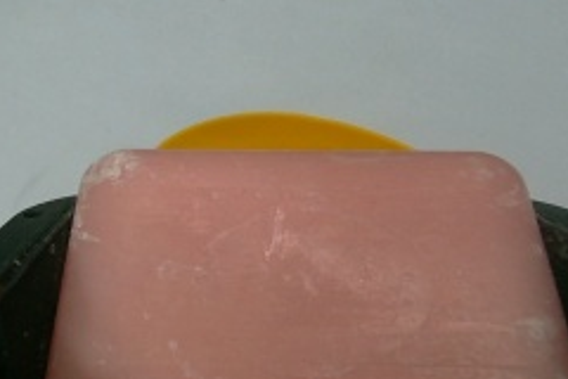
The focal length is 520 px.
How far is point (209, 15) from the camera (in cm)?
29.2
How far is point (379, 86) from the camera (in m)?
0.252
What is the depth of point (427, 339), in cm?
7.1
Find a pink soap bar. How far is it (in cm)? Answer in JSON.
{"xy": [313, 339], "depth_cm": 7.1}
